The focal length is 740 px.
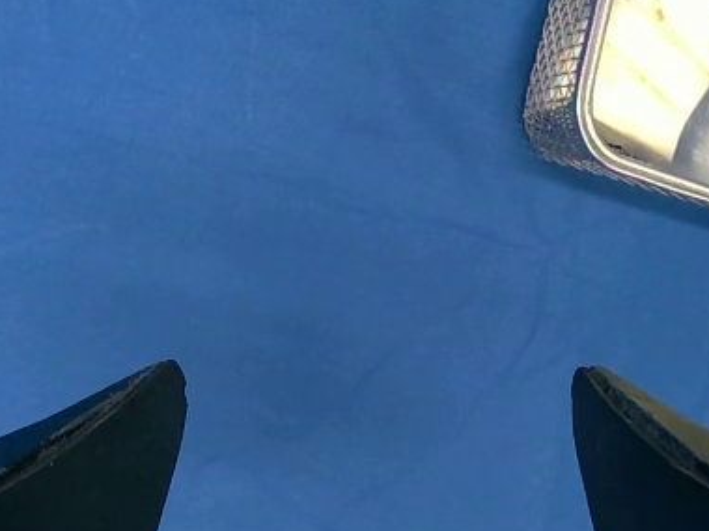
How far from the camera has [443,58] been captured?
326mm

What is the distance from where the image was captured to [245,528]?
13.23 inches

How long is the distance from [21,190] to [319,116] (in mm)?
124

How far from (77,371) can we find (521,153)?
0.218m

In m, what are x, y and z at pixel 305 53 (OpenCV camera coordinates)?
(-0.020, -0.090, 0.315)

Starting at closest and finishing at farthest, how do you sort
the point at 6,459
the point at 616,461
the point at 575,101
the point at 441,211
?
the point at 6,459, the point at 616,461, the point at 575,101, the point at 441,211

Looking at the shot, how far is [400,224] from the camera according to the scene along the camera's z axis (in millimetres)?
331

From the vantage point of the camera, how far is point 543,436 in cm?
35.8

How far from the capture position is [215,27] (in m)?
0.308

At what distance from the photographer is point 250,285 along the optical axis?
1.060 ft

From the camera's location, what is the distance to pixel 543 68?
0.312 metres

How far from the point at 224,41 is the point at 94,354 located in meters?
0.142

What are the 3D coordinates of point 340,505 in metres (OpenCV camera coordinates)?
(-0.006, 0.114, 0.343)

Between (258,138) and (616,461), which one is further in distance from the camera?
(258,138)

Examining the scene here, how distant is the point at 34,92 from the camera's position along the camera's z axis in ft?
0.982

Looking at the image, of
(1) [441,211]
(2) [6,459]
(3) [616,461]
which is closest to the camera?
(2) [6,459]

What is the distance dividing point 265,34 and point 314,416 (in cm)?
16.8

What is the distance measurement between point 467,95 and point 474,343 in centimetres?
11.4

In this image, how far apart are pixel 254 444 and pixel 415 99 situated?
0.558 ft

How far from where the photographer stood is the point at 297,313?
1.077 ft

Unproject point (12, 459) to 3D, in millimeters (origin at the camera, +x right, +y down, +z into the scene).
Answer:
(-43, 25, 95)

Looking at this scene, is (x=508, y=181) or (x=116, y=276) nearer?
(x=116, y=276)

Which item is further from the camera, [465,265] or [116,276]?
[465,265]
